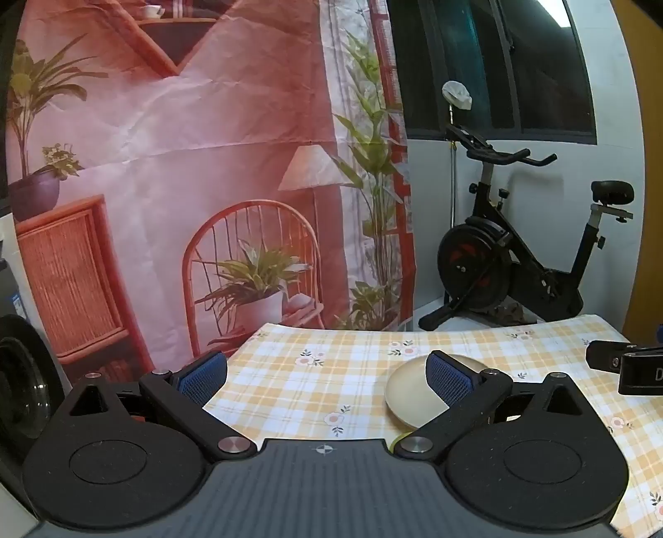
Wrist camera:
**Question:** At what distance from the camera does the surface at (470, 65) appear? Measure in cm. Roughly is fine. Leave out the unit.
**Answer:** 148

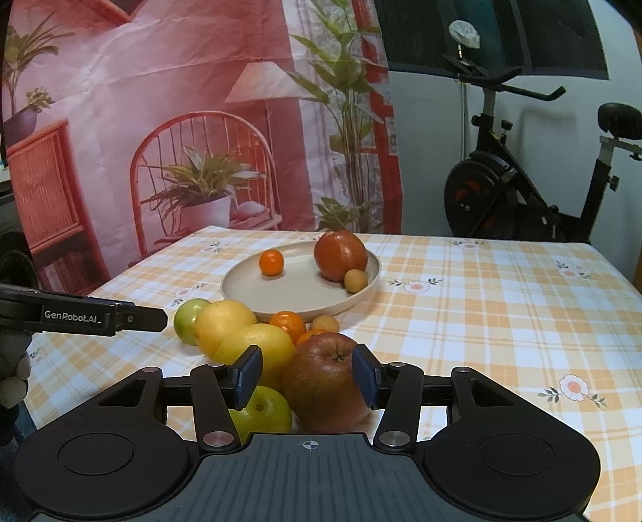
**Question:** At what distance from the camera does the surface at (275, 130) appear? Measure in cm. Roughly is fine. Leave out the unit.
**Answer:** 78

